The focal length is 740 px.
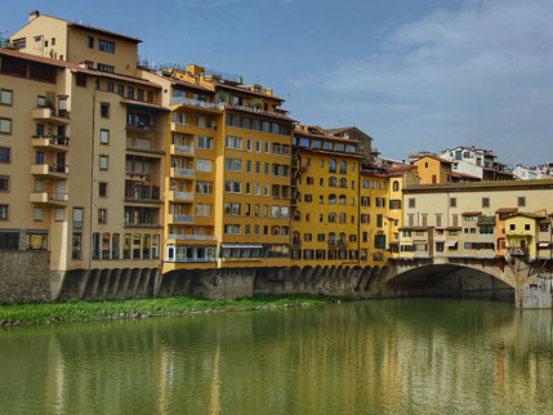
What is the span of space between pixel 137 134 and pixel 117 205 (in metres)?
6.92

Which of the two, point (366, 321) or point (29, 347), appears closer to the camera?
point (29, 347)

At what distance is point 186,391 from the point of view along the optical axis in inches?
1438

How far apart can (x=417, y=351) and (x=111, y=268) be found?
2691cm

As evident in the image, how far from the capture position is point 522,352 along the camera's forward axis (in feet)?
162

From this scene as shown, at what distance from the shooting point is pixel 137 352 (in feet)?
151

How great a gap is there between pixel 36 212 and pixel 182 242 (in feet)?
42.7

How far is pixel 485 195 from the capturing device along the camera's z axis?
79.0 m

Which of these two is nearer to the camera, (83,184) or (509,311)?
(83,184)

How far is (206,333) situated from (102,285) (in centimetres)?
1266

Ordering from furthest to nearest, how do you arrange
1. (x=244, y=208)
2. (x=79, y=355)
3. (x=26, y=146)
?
(x=244, y=208) > (x=26, y=146) > (x=79, y=355)

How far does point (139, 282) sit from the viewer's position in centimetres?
6529

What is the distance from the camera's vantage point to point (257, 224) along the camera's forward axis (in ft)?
238

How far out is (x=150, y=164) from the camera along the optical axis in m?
67.1

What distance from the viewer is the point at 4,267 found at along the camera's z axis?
2244 inches

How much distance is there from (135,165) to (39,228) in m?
10.5

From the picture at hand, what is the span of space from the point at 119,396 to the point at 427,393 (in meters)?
15.0

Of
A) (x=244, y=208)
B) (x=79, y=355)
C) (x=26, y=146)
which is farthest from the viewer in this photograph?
(x=244, y=208)

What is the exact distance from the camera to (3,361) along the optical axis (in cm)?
4159

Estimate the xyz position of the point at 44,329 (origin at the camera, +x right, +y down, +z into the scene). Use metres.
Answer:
(-16.40, 8.61, 52.99)

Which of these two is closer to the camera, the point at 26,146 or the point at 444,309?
the point at 26,146

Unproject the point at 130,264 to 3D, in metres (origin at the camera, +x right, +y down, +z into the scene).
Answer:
(-12.45, 4.90, 63.88)

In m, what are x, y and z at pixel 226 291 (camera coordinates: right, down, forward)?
(-4.75, 7.99, 70.55)
